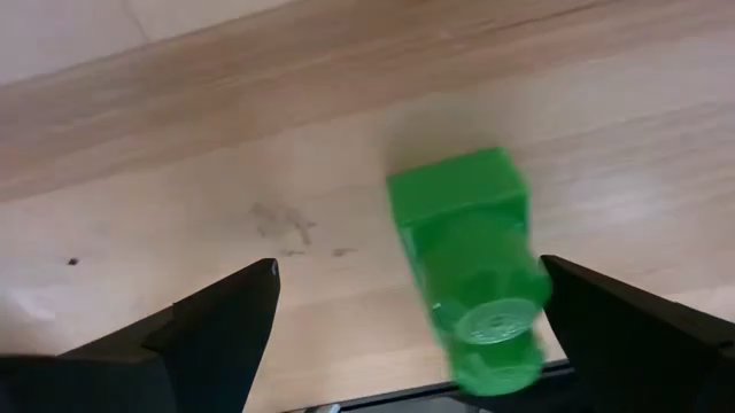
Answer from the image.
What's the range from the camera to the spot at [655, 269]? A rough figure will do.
The depth of the spot at [655, 269] is 146 mm.

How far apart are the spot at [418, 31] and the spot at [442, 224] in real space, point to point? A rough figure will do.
The 3D distance between the spot at [418, 31] and the spot at [442, 224] comes to 42 mm.

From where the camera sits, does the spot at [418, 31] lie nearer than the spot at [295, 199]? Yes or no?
Yes.

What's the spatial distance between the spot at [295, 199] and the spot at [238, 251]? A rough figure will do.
Taking depth into account, the spot at [295, 199] and the spot at [238, 251] are 29 mm apart.

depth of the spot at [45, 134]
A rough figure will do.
The spot at [45, 134] has a depth from the camera of 84 mm.

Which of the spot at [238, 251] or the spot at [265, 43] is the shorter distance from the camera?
When the spot at [238, 251] and the spot at [265, 43] are compared by distance to the camera, the closer is the spot at [265, 43].

